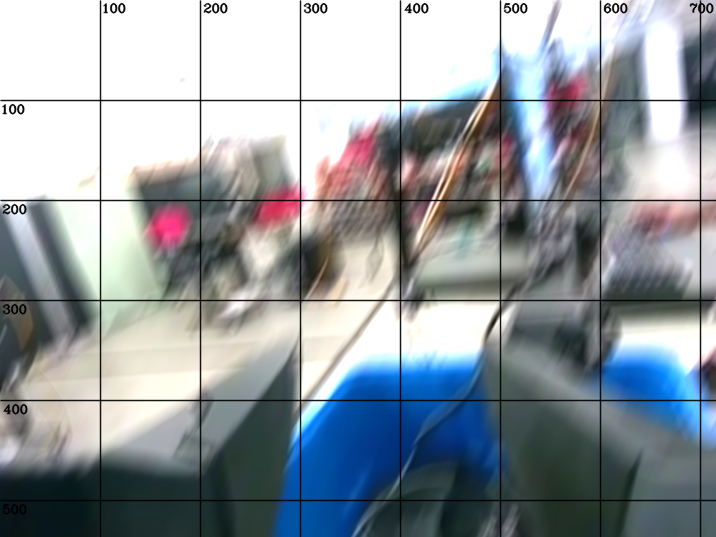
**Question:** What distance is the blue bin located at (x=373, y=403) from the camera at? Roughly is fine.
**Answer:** 75 cm

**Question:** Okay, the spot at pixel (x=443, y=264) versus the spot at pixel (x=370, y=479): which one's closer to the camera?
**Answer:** The spot at pixel (x=370, y=479)

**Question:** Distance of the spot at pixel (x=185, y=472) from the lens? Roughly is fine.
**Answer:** 5 cm

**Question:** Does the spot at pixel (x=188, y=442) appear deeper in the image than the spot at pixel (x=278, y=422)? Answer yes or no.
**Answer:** No

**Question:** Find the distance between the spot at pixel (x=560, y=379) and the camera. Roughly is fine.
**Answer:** 8 cm

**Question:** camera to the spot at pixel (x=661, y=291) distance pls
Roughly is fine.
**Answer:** 111 cm

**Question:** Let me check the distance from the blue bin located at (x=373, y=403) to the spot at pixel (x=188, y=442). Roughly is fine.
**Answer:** 72 cm

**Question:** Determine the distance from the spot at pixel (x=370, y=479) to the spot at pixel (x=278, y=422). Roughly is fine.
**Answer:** 70 cm

